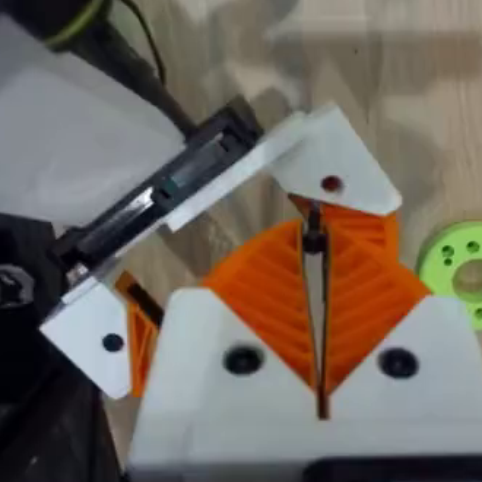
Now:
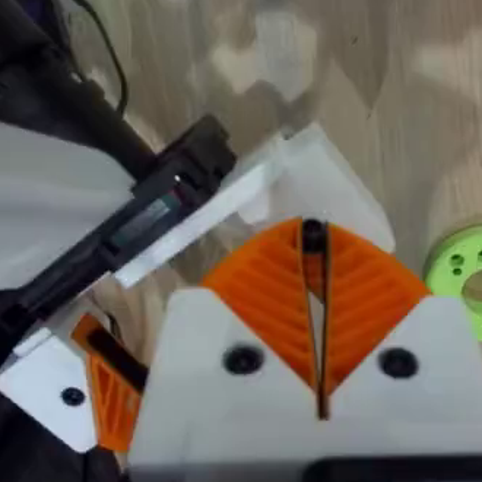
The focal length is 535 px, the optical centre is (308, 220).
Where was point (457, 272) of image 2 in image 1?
[448, 262]
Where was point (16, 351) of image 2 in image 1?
[64, 299]
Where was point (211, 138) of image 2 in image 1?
[245, 107]
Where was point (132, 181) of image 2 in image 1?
[182, 137]
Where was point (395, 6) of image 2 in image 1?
[390, 22]
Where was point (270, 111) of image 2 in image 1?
[281, 109]
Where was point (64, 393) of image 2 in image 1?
[106, 339]
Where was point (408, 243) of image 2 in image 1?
[402, 237]
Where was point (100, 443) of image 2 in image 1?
[131, 392]
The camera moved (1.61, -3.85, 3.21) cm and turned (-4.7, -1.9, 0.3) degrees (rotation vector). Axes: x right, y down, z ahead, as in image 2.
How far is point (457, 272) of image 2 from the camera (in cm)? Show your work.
In image 1: (448, 262)
Lens distortion: small
Without the rotation = (448, 262) rotated by (4.7, 1.9, -0.3) degrees = (467, 217)
Shift in y = 217 - 272 = -55 px
Pixels from centre = 217 - 220 = -3 px
Depth = (focal length · move down - pixels from centre · move ahead) / shift = (535 · (-3.85) - (-3) · 3.21) / (-55) = (-2059.75 - (-9.63)) / (-55) = -2050.12 / (-55) = 37.3 cm
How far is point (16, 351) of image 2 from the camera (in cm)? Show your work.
In image 1: (64, 299)
Lens distortion: small
Without the rotation = (64, 299) rotated by (4.7, 1.9, -0.3) degrees = (87, 255)
Shift in y = 255 - 351 = -96 px
Pixels from centre = 255 - 220 = 35 px
Depth = (focal length · move down - pixels from centre · move ahead) / shift = (535 · (-3.85) - 35 · 3.21) / (-96) = (-2059.75 - 112.35) / (-96) = -2172.1 / (-96) = 22.6 cm
